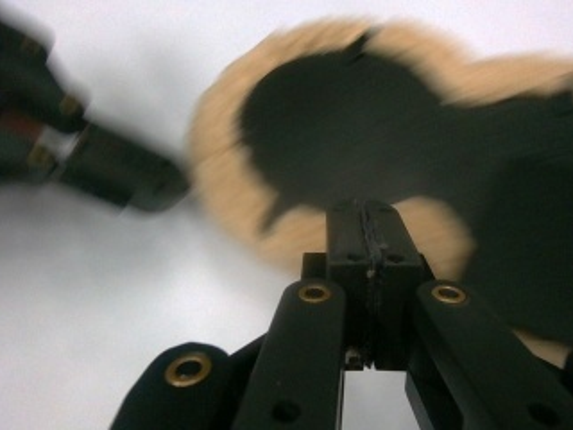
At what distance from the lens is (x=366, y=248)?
8.0 centimetres

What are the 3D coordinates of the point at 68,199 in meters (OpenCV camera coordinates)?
(-0.096, -0.007, 0.181)

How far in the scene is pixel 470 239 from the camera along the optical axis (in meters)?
0.108

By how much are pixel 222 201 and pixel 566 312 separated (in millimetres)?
115

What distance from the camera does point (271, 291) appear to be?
0.475ft

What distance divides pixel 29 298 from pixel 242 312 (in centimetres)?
8.6

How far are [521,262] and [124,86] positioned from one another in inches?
8.05

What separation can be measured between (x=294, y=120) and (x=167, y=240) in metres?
0.071

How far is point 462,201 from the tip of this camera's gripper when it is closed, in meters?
0.040

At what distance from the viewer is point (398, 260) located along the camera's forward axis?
0.076 metres

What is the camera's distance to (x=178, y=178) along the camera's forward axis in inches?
5.77

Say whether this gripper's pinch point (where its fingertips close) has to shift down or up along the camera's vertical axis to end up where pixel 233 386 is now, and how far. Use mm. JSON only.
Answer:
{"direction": "down", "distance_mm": 19}

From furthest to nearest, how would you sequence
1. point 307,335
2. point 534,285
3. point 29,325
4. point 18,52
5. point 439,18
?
point 439,18
point 29,325
point 18,52
point 534,285
point 307,335

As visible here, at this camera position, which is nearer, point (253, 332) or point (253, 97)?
point (253, 332)

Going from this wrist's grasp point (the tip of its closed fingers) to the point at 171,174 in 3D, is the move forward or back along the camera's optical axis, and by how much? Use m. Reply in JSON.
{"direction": "forward", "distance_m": 0.033}

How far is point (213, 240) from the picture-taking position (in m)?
0.159

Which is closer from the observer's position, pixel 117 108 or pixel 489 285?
pixel 489 285

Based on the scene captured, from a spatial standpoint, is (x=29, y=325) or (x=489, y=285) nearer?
(x=489, y=285)

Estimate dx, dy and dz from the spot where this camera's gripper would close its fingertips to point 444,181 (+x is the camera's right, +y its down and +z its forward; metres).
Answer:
(0.036, -0.018, 0.019)

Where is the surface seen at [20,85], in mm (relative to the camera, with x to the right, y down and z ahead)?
(-83, -41, 128)

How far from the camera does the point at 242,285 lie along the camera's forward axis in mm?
148

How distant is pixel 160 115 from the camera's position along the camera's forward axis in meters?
0.199

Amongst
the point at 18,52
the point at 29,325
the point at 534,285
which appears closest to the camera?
the point at 534,285

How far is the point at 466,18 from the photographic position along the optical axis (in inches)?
7.93

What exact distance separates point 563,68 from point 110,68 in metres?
0.220

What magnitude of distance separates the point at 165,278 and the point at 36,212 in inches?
2.89

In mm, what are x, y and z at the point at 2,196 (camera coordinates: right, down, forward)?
(-129, -9, 189)
